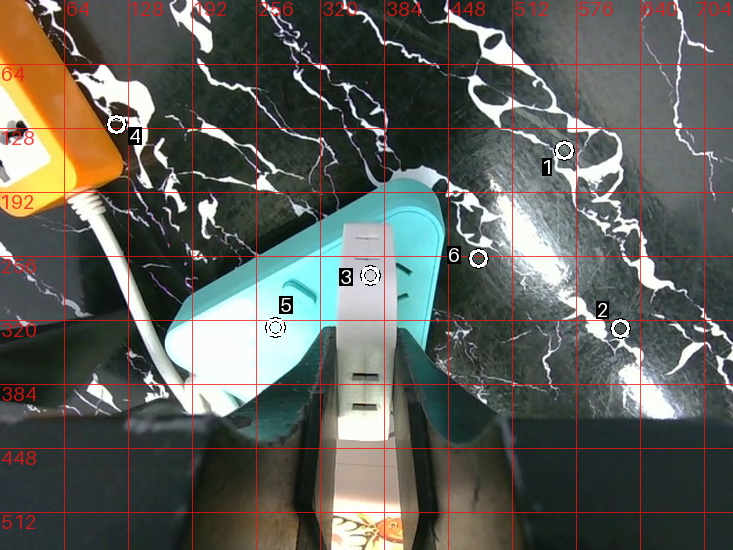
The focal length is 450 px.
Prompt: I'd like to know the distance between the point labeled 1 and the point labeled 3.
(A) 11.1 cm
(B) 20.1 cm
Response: (A)

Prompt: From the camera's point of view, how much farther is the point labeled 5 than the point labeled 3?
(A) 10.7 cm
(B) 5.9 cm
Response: (B)

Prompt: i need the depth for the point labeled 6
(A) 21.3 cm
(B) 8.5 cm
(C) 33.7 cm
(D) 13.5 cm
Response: (A)

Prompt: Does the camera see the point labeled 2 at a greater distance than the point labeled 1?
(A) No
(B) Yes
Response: (B)

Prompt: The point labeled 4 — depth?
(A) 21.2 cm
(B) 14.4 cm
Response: (A)

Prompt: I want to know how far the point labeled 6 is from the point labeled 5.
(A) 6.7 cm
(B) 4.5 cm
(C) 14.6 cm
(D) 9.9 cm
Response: (D)

